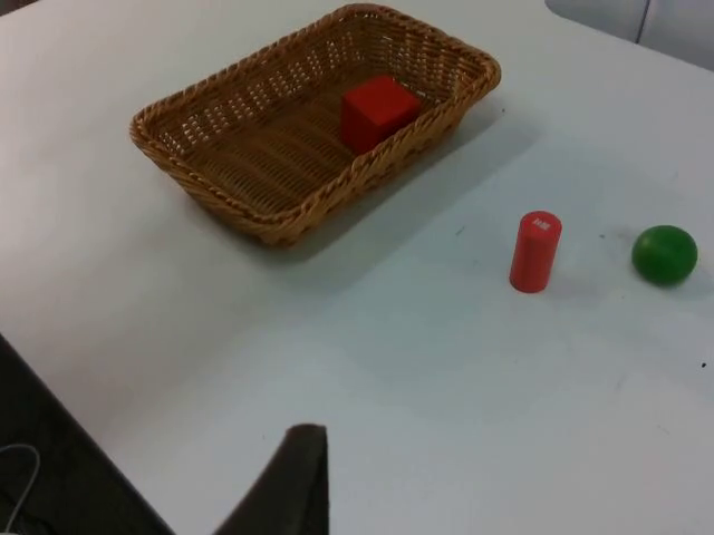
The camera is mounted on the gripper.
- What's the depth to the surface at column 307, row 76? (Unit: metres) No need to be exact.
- roughly 0.67 metres
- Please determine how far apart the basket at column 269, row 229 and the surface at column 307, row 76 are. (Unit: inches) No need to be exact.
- roughly 10 inches
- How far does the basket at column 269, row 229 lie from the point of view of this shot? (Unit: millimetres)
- roughly 497 millimetres
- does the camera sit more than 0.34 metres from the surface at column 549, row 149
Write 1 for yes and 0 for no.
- 1
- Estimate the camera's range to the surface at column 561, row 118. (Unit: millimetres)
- roughly 665 millimetres
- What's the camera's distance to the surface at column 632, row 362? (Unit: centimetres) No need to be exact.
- roughly 47 centimetres
